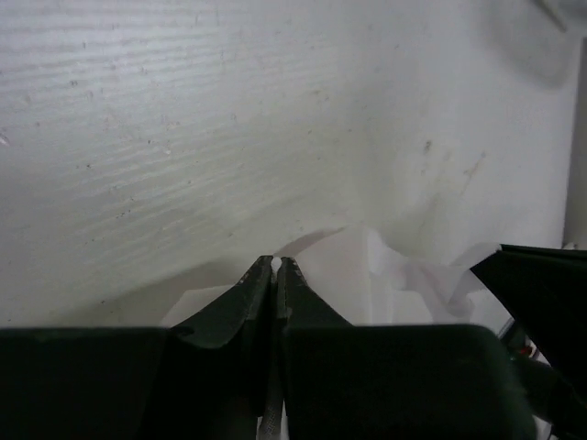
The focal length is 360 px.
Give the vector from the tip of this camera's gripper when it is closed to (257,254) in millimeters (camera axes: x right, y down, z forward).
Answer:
(-10, -2, 25)

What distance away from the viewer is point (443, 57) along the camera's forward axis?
0.25 metres

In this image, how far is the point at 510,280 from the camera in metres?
0.20

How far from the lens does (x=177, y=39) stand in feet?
0.43

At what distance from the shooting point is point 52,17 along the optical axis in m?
0.11

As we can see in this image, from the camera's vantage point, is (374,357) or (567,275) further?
(567,275)

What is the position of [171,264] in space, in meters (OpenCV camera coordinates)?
(-0.047, 0.016, 0.147)

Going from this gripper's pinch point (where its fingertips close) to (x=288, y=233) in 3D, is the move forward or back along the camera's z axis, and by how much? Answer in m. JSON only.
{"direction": "forward", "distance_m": 0.036}

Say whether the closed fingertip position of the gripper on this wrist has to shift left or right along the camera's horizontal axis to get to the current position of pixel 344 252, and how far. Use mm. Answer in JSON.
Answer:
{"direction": "right", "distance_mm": 37}

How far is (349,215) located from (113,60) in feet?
0.47

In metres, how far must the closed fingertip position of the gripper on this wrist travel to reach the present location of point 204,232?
0.03

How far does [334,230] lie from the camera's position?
0.21 meters

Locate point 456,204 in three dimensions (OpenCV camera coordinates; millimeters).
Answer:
(144, -17, 302)

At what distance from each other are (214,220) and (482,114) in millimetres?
264

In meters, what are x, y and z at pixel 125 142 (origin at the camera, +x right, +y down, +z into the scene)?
(-0.058, -0.029, 0.127)

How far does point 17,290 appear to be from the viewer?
0.11m

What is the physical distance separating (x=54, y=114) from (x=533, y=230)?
0.53 m

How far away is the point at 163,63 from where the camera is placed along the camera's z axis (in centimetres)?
13.0

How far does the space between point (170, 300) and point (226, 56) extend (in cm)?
10.3

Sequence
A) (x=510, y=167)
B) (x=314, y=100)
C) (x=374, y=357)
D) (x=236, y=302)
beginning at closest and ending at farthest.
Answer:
(x=374, y=357), (x=236, y=302), (x=314, y=100), (x=510, y=167)

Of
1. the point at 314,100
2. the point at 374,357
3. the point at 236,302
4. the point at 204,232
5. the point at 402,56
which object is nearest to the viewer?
the point at 374,357

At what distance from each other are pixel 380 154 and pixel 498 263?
0.09 meters

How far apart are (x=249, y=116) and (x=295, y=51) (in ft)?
0.13

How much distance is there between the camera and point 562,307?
0.18m

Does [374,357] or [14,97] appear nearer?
[374,357]

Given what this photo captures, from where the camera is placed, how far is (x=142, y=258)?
13.9 centimetres
